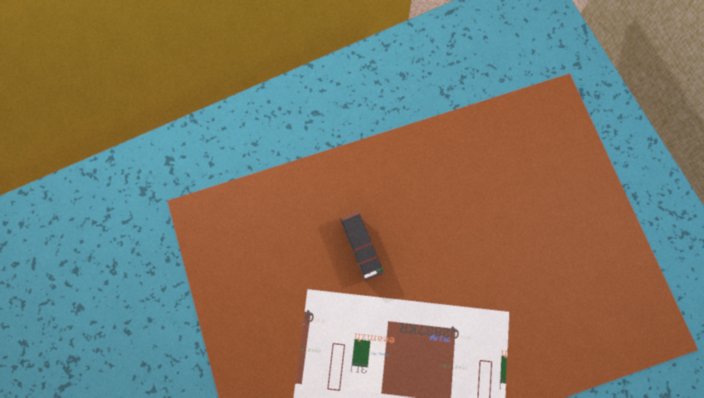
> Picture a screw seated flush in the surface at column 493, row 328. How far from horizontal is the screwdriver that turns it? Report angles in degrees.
90 degrees
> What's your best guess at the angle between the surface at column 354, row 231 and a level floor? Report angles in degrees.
0 degrees
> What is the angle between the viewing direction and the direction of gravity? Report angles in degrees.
14 degrees
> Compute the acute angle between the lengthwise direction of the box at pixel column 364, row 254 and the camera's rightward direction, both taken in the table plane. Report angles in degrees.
68 degrees
